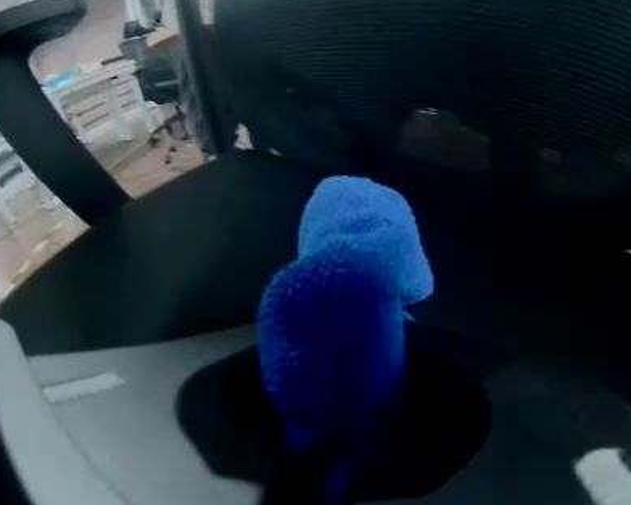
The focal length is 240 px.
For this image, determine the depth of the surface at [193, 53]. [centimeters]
30.4
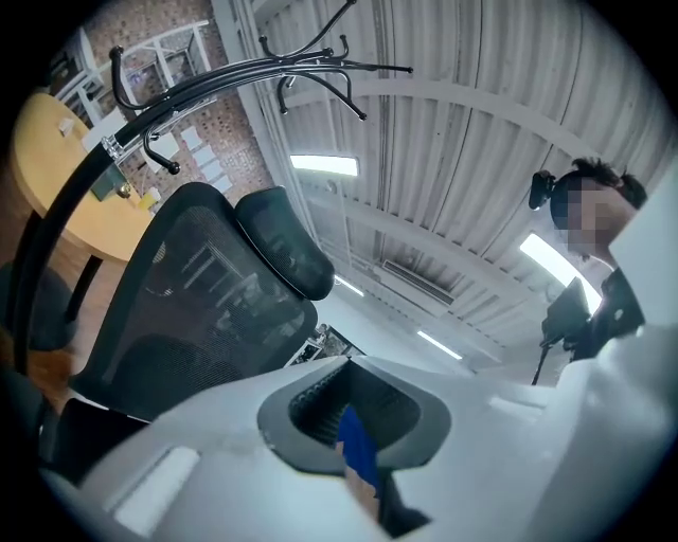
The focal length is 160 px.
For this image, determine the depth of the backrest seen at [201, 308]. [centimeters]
23.8
